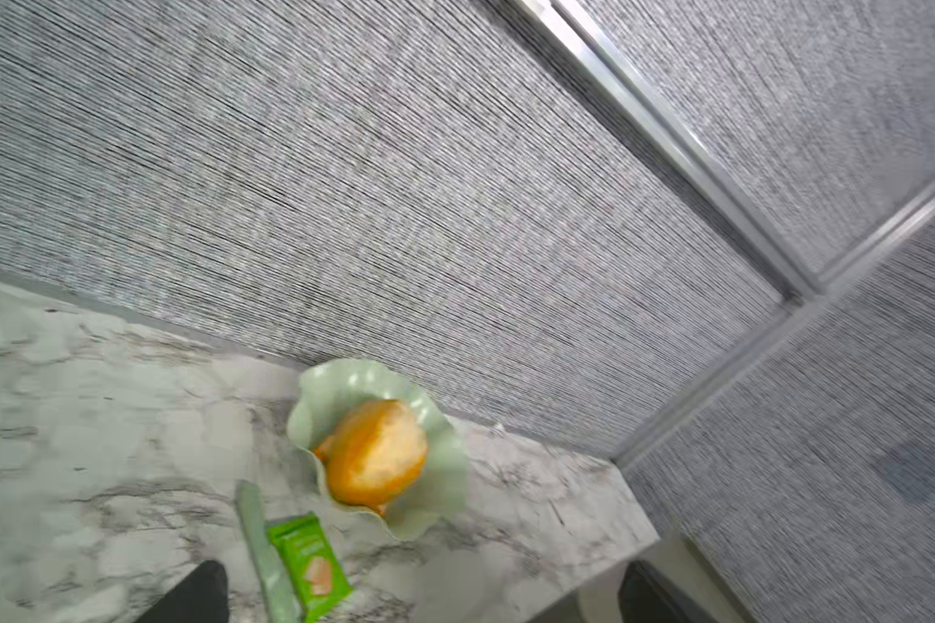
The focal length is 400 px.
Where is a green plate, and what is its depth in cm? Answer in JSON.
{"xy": [342, 382], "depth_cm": 49.7}
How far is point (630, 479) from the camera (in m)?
0.90
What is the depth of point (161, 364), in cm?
42.7
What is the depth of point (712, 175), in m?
0.53
